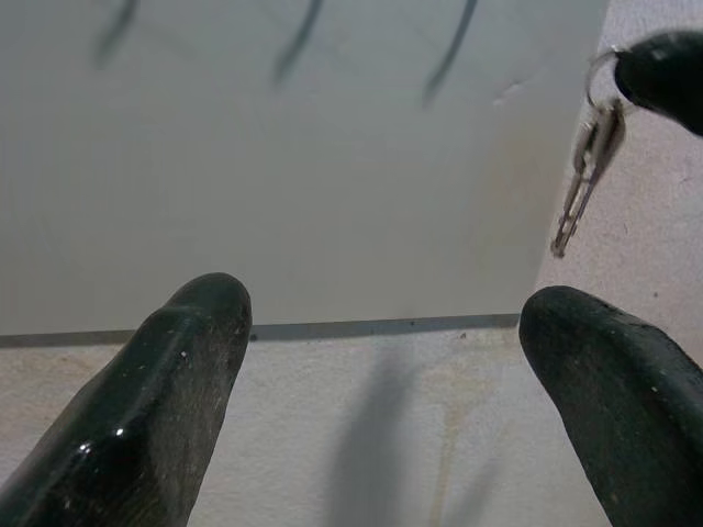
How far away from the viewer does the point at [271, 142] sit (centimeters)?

18.2 cm

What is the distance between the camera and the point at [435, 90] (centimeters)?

19.1 cm

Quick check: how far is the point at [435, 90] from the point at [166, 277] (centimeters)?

14.2 cm

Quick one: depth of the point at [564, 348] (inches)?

3.3 in

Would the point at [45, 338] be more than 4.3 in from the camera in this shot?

yes

